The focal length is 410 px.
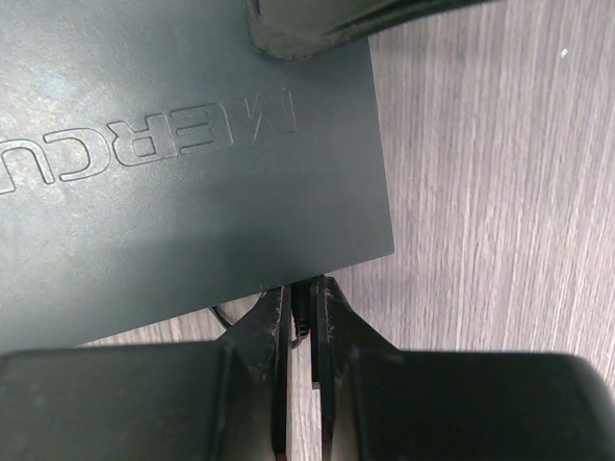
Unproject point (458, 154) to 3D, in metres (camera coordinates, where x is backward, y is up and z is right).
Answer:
(-0.157, 0.029, 0.058)

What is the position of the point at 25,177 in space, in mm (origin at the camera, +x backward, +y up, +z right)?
(-102, 13, -71)

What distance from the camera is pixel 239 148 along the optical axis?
11.5 centimetres

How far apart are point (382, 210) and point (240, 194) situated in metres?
0.04

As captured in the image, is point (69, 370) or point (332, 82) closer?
point (69, 370)

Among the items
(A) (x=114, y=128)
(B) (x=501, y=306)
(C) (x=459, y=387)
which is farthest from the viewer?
(B) (x=501, y=306)

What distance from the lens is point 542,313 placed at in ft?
0.63

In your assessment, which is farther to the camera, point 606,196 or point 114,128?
point 606,196

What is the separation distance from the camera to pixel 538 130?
0.535ft

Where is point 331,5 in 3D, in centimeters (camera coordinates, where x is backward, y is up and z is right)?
(-8.1, 4.5, 0.5)

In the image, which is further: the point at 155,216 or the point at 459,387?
the point at 155,216

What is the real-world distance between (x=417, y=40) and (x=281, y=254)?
88 millimetres

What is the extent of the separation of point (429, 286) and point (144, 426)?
155mm

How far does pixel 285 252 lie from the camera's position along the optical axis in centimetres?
12.5

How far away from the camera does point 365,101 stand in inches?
4.70

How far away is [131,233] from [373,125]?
2.99 inches

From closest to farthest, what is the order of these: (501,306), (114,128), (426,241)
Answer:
(114,128) < (426,241) < (501,306)

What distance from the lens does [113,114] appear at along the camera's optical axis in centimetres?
10.5

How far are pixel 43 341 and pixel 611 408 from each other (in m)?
0.13

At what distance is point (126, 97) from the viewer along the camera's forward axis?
4.14 inches

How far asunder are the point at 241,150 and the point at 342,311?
0.172 ft

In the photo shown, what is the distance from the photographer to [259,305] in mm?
110

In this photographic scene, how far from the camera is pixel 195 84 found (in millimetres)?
109
